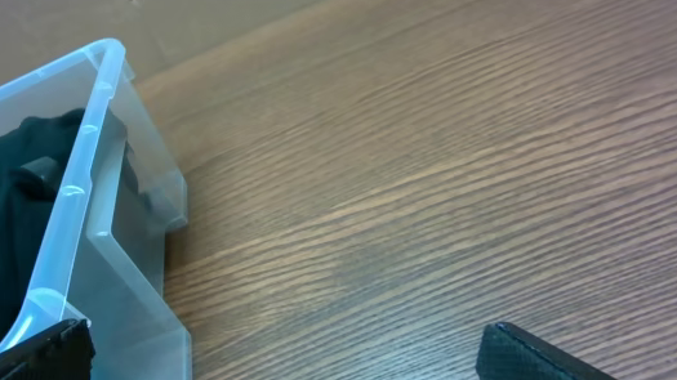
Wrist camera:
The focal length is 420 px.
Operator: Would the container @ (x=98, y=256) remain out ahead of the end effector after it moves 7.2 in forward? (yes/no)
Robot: No.
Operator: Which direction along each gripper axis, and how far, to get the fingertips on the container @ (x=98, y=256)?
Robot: Go 3.7 in to the left, 1.8 in down and 4.1 in forward.
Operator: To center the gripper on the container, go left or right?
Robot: The answer is left.
